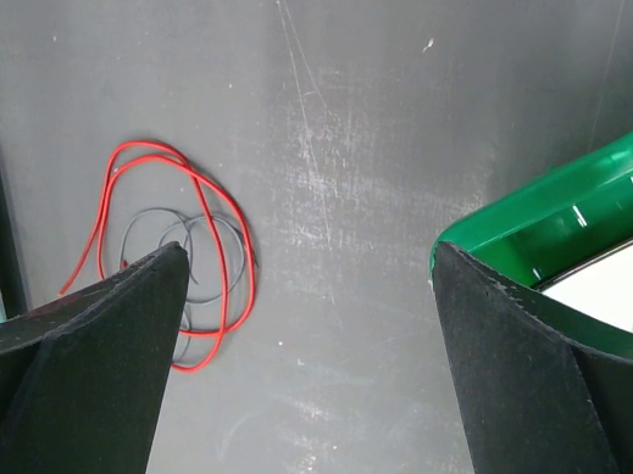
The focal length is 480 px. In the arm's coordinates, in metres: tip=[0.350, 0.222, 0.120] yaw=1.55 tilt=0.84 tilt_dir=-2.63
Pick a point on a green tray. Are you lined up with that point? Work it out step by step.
Green tray: pixel (629, 194)
Where the gripper would land if it went straight down: (415, 196)
Gap right in the image ~ 0.090 m
Gap up in the image ~ 0.011 m
Image right, in the arm's axes = (cos(yaw), sin(yaw)) = (cos(1.55), sin(1.55)) = (0.021, 1.000)
Image up, in the arm's axes = (-sin(yaw), cos(yaw)) = (-1.000, 0.021)
Move = gap right * image right + gap up * image up = 0.090 * (0.021, 1.000) + 0.011 * (-1.000, 0.021) = (-0.009, 0.090) m
Goal = tip + move = (0.350, 0.222) + (-0.009, 0.090) = (0.341, 0.312) m
Distance to move = sqrt((-0.009)**2 + 0.090**2) = 0.090 m
Lined up (within 0.02 m)? 0.090 >= 0.02, so no
